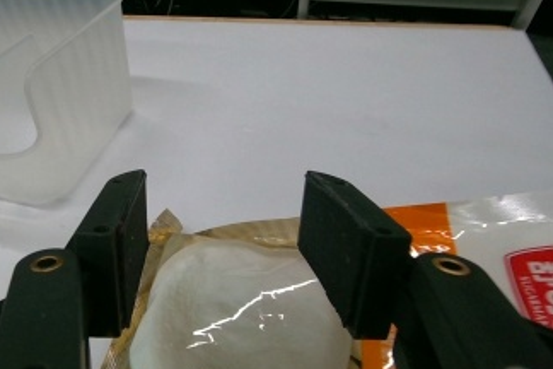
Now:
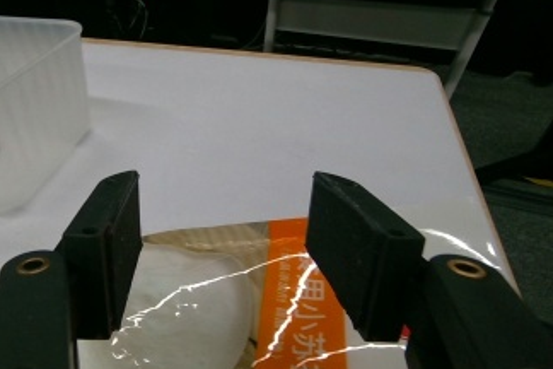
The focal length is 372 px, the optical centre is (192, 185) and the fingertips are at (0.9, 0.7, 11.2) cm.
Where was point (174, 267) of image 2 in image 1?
[249, 268]
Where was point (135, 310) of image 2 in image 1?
[208, 321]
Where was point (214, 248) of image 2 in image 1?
[289, 244]
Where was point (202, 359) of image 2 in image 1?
out of view
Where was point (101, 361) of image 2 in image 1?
out of view
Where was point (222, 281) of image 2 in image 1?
[311, 285]
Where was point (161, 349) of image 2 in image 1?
out of view
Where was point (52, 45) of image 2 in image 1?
[89, 17]
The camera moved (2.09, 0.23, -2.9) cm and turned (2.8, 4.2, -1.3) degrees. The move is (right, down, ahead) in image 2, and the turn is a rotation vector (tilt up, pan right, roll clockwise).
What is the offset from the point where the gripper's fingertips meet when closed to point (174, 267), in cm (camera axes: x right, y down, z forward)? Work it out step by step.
Same point in image 1: (249, 268)
Lens distortion: small
Without the rotation = (249, 268) rotated by (-2.8, -4.2, 1.3) degrees = (220, 288)
Parallax in x = 220 - 174 = 46 px
Pixels from centre = 220 - 192 = 28 px
Depth = (focal length · move right - pixels from centre · move ahead) / parallax = (372 · 2.09 - 28 · (-2.9)) / 46 = (777.48 - (-81.2)) / 46 = 858.68 / 46 = 18.7 cm
Right of the camera = (x - centre x) · depth / focal length = (174 - 192) · 18.7 / 372 = -0.9 cm
Down from the camera = (y - centre y) · depth / focal length = (267 - 185) · 18.7 / 372 = 4.1 cm
Offset = (right, down, depth) - fingertips = (-0.9, 4.1, 18.7) - (0.9, 0.7, 11.2) = (-1.8, 3.4, 7.5) cm
Is that point where the fingertips would close? no
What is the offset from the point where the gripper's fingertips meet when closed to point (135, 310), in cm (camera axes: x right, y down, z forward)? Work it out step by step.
Same point in image 1: (208, 321)
Lens distortion: small
Without the rotation = (208, 321) rotated by (-2.8, -4.2, 1.3) degrees = (177, 342)
Parallax in x = 177 - 135 = 42 px
Pixels from centre = 177 - 192 = -15 px
Depth = (focal length · move right - pixels from centre · move ahead) / parallax = (372 · 2.09 - (-15) · (-2.9)) / 42 = (777.48 - 43.5) / 42 = 733.98 / 42 = 17.5 cm
Right of the camera = (x - centre x) · depth / focal length = (135 - 192) · 17.5 / 372 = -2.7 cm
Down from the camera = (y - centre y) · depth / focal length = (310 - 185) · 17.5 / 372 = 5.9 cm
Offset = (right, down, depth) - fingertips = (-2.7, 5.9, 17.5) - (0.9, 0.7, 11.2) = (-3.6, 5.2, 6.3) cm
Is that point where the fingertips would close? no
